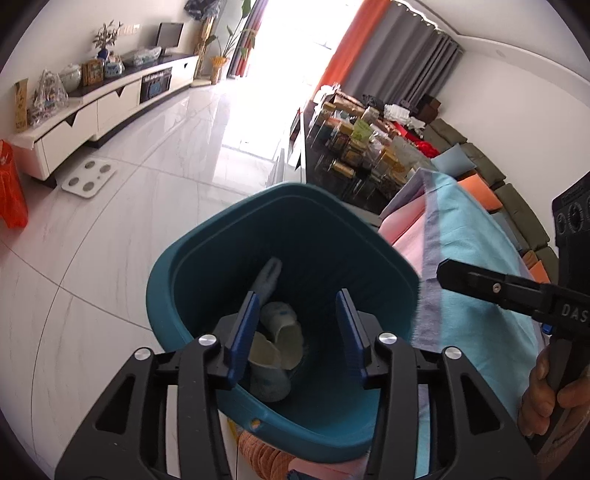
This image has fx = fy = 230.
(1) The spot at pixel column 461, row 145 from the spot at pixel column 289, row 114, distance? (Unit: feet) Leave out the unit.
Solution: 6.4
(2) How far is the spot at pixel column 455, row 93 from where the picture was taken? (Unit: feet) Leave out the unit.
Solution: 7.2
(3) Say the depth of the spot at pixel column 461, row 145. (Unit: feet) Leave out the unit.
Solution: 6.0
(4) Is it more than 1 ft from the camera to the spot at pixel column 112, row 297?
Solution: Yep
